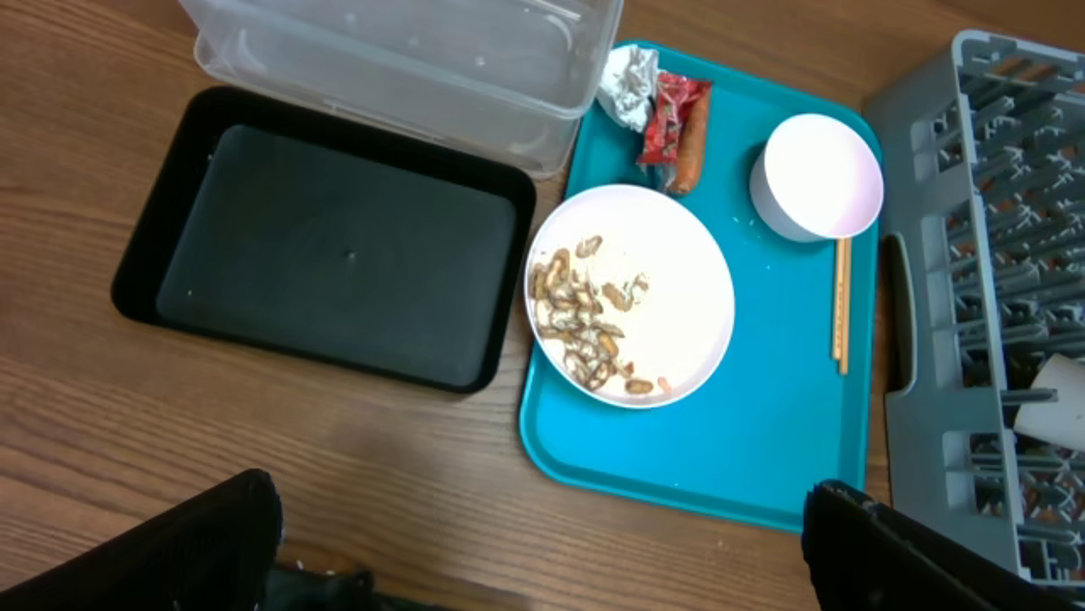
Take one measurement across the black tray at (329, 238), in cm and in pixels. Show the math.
Real span ~ 18.9 cm
Edge pixels: (298, 353), (352, 123)
Apparent span = sqrt((352 - 298)**2 + (353 - 123)**2) = 236 px
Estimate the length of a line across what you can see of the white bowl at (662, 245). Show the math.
Real span ~ 18.5 cm
Edge pixels: (549, 216), (709, 376)
Apparent span = sqrt((709 - 549)**2 + (376 - 216)**2) = 226 px
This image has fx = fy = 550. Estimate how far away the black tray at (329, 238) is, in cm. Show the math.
Distance from the camera = focal length * real span / apparent span = 550 * 18.9 / 236 = 44.0 cm
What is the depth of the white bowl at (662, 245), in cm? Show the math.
Distance from the camera = focal length * real span / apparent span = 550 * 18.5 / 226 = 45.0 cm
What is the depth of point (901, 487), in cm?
47.3
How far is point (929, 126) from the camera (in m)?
0.509
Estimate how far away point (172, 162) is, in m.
0.405
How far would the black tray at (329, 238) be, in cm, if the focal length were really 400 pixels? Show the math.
Distance from the camera = focal length * real span / apparent span = 400 * 18.9 / 236 = 32.0 cm
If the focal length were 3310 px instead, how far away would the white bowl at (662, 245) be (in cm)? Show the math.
Distance from the camera = focal length * real span / apparent span = 3310 * 18.5 / 226 = 271.0 cm
